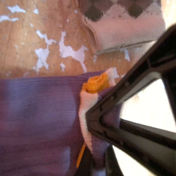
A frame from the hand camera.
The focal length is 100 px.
the beige-and-brown argyle sock near (x=121, y=22) L-R distance from jaws (cm):
right 2.3
gripper approach offset of the beige-and-brown argyle sock near (x=121, y=22) (cm):
4.2
